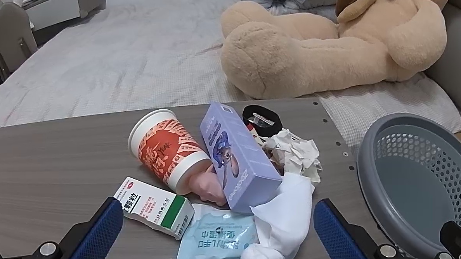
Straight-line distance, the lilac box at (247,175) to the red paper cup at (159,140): 104 mm.
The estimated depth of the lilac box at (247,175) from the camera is 194 mm.
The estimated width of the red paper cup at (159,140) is 57 mm.
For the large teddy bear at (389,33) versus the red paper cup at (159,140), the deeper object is the large teddy bear.
